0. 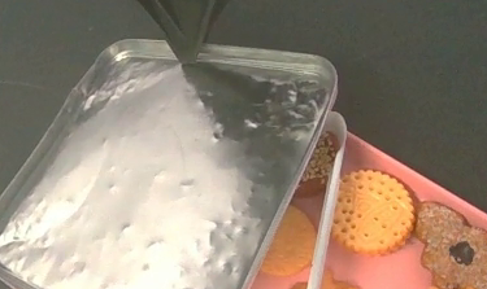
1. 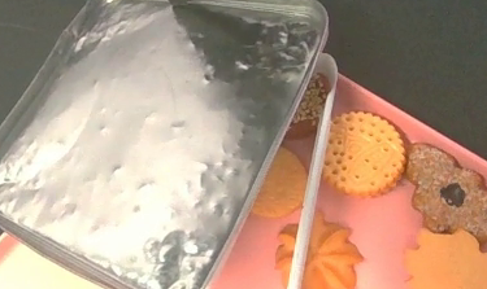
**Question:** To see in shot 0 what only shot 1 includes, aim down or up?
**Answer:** down

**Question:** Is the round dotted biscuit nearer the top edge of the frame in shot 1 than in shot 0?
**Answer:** yes

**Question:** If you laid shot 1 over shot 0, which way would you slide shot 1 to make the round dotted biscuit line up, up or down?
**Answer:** down

